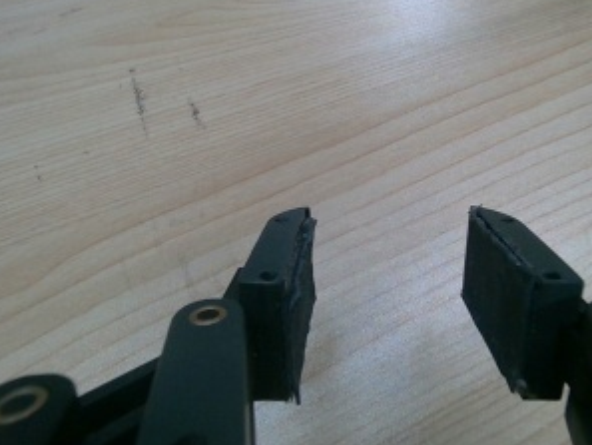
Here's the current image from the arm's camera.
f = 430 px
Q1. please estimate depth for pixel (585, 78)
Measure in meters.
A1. 0.173 m.

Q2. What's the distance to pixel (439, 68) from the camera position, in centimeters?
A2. Somewhere near 18.4 cm.

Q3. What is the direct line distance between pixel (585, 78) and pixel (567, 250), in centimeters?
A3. Approximately 8.7 cm.

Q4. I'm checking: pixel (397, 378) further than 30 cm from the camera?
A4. No

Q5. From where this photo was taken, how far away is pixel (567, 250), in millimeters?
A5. The camera is 138 mm from pixel (567, 250).

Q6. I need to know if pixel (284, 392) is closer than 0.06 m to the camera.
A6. No

